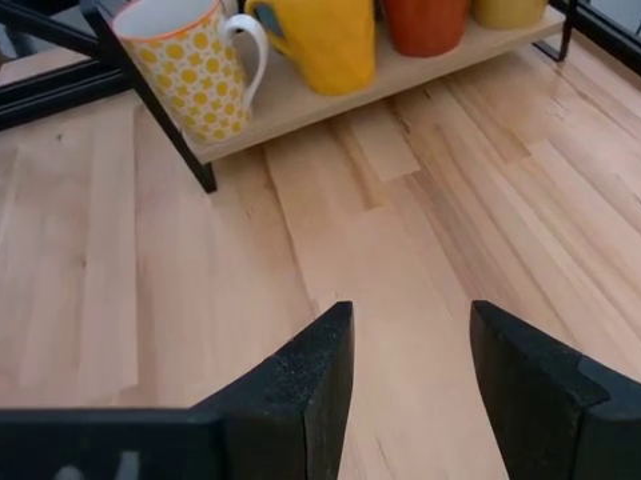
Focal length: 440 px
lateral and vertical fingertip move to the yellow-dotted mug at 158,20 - Left 19 centimeters, up 10 centimeters
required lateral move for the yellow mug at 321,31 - Left
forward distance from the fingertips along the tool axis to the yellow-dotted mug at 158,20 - 29 centimeters
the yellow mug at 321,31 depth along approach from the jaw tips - 30 centimeters
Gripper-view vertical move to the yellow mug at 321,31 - Up
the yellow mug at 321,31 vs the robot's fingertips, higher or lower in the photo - Higher
